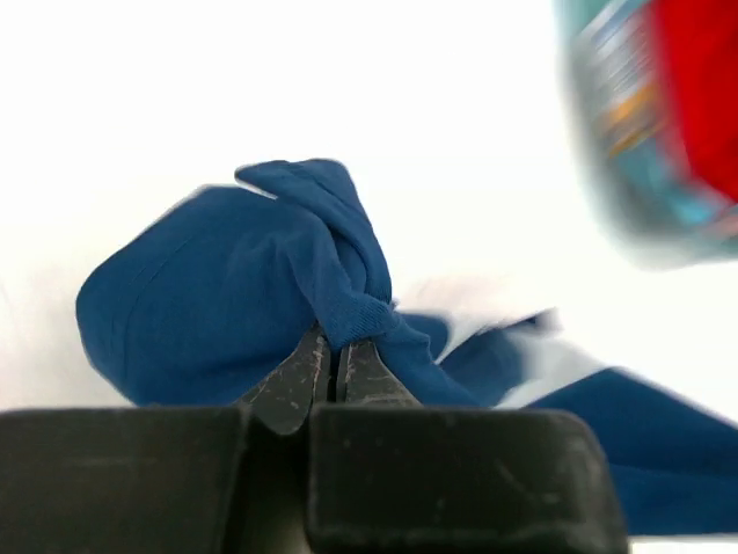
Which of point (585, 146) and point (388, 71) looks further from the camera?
point (585, 146)

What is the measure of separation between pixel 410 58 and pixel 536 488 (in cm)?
44.2

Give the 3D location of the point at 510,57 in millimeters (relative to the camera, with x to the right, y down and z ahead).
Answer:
(139, -216, 449)

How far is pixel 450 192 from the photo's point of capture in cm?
41.7

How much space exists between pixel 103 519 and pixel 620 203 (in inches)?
20.09

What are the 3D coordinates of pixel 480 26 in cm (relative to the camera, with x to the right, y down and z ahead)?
(10.8, -24.3, 44.2)

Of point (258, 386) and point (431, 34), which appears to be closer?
point (258, 386)

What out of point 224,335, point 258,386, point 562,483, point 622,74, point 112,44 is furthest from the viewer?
point 622,74

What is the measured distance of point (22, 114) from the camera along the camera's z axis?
0.319 meters

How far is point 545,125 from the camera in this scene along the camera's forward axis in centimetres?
45.4

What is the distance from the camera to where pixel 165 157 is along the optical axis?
1.136 feet

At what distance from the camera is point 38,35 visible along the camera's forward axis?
327 millimetres

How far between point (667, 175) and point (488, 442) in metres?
0.465

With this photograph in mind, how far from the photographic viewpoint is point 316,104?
386 millimetres

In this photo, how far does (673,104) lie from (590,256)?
0.163 meters

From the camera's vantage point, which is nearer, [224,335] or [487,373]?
[224,335]

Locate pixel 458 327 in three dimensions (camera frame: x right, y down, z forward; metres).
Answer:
(0.079, 0.045, 0.408)

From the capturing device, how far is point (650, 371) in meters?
0.467

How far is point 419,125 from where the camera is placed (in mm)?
413

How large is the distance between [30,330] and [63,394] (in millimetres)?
50

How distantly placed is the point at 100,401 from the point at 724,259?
630 mm

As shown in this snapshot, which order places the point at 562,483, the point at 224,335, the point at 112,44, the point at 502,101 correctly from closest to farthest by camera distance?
the point at 562,483
the point at 224,335
the point at 112,44
the point at 502,101

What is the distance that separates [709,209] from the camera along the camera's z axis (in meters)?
0.419
